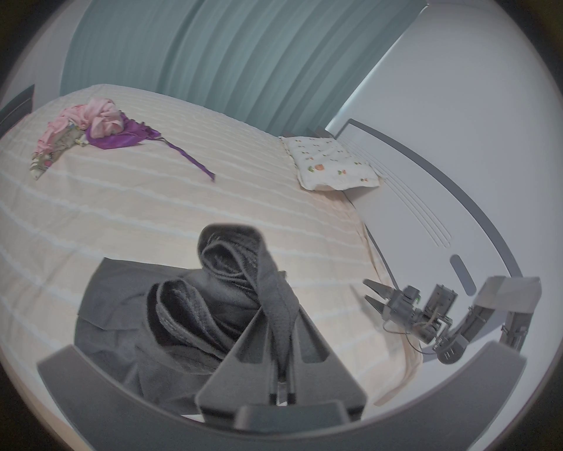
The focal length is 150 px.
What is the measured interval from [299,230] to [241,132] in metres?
0.700

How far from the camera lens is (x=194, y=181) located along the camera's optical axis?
34.5 centimetres

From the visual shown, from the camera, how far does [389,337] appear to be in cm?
32.8

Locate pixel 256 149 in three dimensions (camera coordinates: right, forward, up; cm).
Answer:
(-11.9, 68.3, 36.4)

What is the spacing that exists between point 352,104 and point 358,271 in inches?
55.16

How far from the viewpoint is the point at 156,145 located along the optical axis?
349 mm

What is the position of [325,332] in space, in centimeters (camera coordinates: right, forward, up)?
(9.1, 26.2, -21.5)

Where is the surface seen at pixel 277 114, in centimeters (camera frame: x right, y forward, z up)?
(-2.9, 121.8, 103.1)

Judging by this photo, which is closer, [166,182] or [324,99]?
[166,182]

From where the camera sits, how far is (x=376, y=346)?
28.9cm

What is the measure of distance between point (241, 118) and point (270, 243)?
4.463 ft

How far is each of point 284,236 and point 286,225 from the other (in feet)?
0.146

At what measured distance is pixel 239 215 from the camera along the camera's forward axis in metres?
0.355

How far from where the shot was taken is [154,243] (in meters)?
0.209

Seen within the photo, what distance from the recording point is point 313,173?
0.672 m

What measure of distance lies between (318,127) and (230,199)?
4.564 feet

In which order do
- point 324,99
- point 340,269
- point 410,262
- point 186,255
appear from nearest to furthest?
point 186,255
point 340,269
point 410,262
point 324,99

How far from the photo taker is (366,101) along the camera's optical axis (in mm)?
902

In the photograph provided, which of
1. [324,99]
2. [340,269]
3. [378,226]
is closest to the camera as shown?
[340,269]

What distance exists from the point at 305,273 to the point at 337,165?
58.3cm

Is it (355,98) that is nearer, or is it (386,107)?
(386,107)

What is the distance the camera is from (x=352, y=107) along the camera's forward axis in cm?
102.7

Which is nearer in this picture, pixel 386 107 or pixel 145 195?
pixel 145 195
